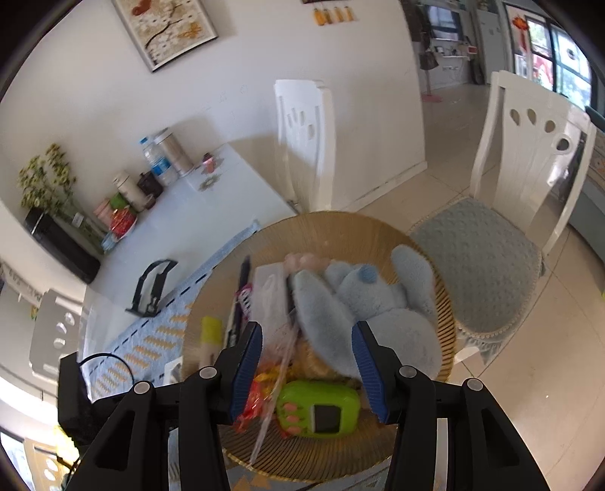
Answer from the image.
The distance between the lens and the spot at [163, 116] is 58.3 centimeters.
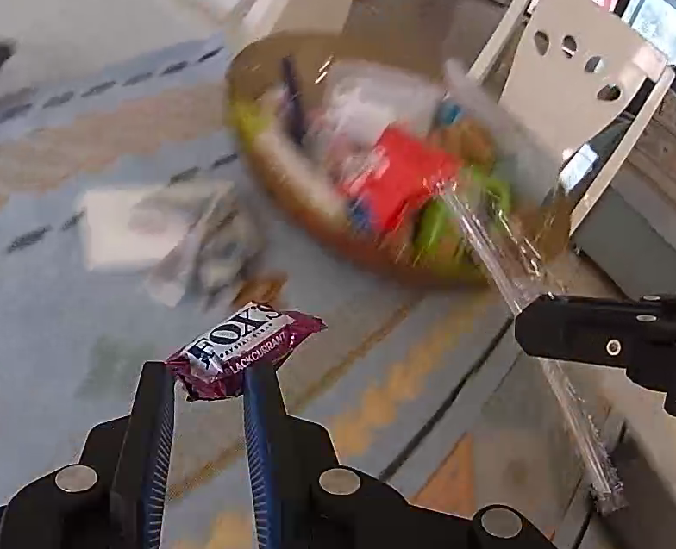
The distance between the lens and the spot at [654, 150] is 160.7 centimeters.
